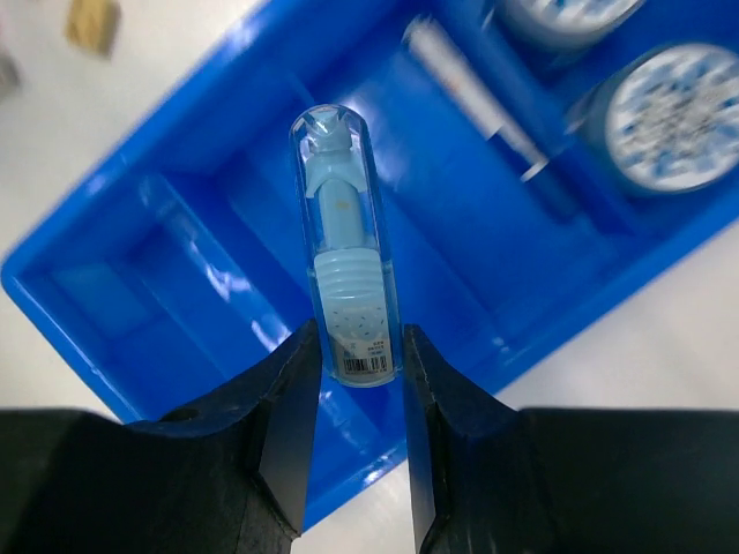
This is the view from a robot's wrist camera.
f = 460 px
**Figure out whether the spot at pixel column 336, row 360 or the spot at pixel column 275, row 166 is nearer the camera. Tell me briefly.**
Looks like the spot at pixel column 336, row 360.

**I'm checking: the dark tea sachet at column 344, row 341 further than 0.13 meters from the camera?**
I can't tell, because I don't see any dark tea sachet.

**Checking: how far is the spot at pixel column 315, row 446 from my camera right now? Roughly is fine. Answer in a sentence.**
I'd say 0.30 meters.

